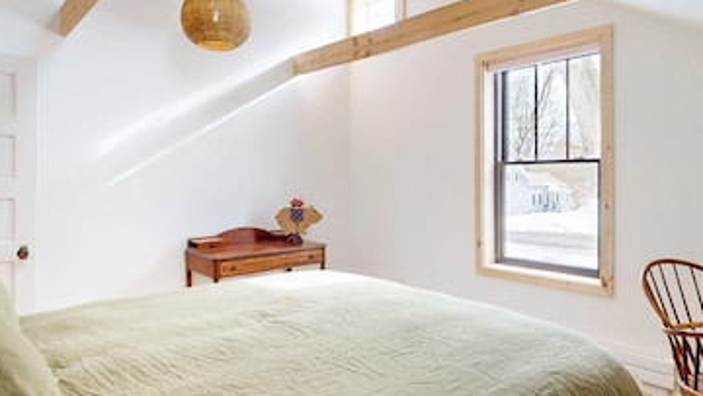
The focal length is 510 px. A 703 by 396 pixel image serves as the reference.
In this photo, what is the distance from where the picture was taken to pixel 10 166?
2.97m

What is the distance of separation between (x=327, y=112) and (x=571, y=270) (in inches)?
92.2

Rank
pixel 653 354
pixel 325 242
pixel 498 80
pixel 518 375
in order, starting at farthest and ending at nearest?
1. pixel 325 242
2. pixel 498 80
3. pixel 653 354
4. pixel 518 375

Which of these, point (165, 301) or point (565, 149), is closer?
point (165, 301)

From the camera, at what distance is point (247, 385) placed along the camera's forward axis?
1326 mm

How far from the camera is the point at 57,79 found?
10.3ft

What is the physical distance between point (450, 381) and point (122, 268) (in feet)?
9.06

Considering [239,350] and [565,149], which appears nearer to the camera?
[239,350]

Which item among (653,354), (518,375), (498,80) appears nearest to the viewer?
(518,375)

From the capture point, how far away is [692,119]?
109 inches

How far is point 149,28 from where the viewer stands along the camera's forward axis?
136 inches

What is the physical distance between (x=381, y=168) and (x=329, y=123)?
2.05 ft

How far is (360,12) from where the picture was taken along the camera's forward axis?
180 inches

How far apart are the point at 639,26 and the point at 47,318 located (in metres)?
3.25

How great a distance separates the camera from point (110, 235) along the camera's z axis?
11.1 ft

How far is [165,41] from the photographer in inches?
139

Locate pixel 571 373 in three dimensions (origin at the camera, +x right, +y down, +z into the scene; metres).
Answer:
(0.61, 0.49, 1.47)

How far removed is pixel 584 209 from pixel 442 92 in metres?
1.35

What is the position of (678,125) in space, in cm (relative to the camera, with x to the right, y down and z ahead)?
(176, -40, 281)

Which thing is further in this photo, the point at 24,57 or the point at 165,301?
the point at 24,57

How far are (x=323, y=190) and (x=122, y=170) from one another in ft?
5.63

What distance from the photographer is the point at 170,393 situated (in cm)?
127

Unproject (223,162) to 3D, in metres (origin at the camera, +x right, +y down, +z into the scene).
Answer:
(-1.00, -0.28, 3.92)
